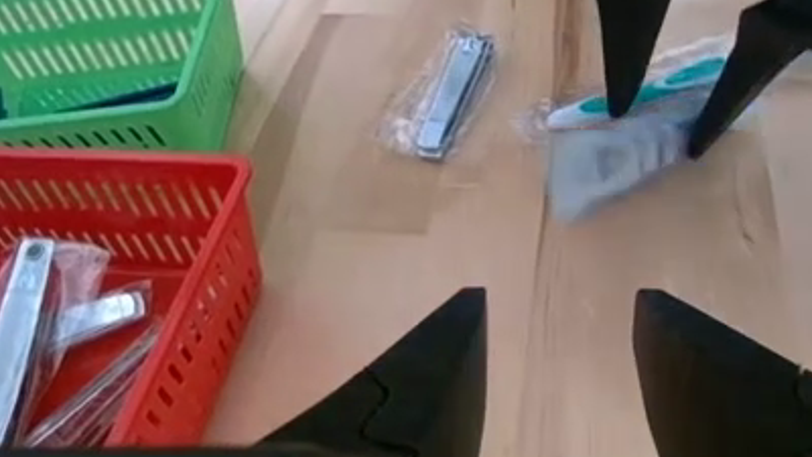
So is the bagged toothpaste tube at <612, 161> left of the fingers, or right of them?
Right.

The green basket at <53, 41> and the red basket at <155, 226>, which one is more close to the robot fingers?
The red basket.

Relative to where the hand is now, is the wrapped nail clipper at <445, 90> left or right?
Left.

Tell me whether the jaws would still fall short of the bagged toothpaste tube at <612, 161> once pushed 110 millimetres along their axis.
Yes.

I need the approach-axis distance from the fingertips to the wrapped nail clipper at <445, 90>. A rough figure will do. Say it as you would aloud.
Two hundred ten millimetres.

